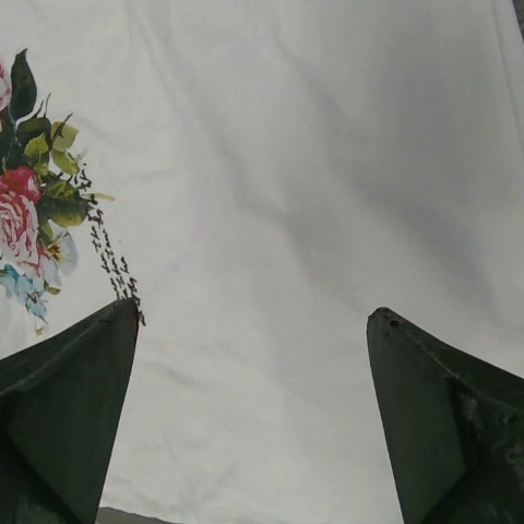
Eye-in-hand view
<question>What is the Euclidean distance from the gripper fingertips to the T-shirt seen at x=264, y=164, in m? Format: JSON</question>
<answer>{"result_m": 0.103}</answer>
